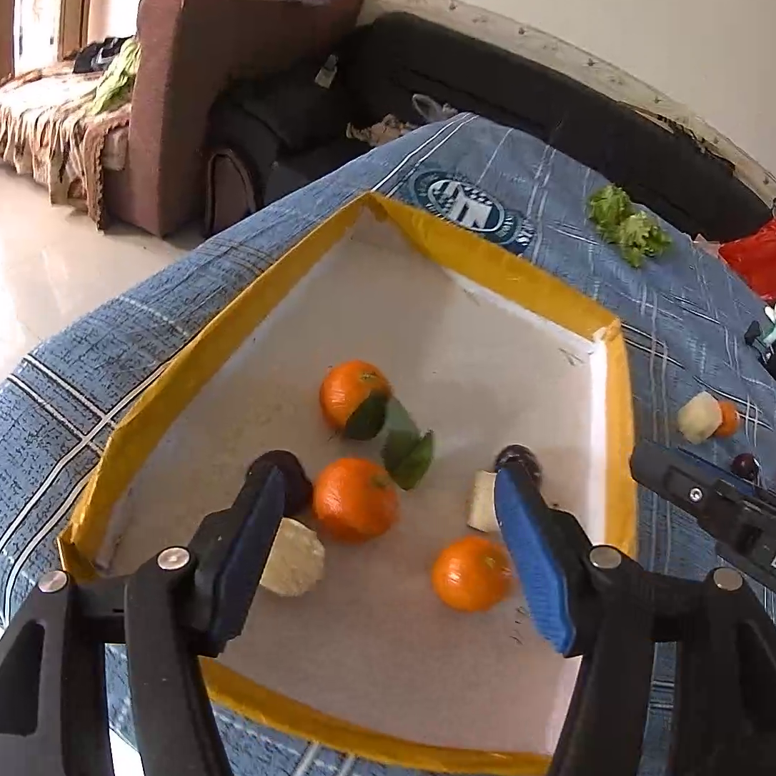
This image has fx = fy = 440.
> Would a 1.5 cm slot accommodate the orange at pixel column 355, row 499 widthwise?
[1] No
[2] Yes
[1] No
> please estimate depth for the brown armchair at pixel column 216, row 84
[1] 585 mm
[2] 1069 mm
[2] 1069 mm
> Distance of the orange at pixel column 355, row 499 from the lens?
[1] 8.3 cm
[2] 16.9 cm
[2] 16.9 cm
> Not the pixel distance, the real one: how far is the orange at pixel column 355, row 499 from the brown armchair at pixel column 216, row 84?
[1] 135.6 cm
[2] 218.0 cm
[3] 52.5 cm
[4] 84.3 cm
[1] 135.6 cm
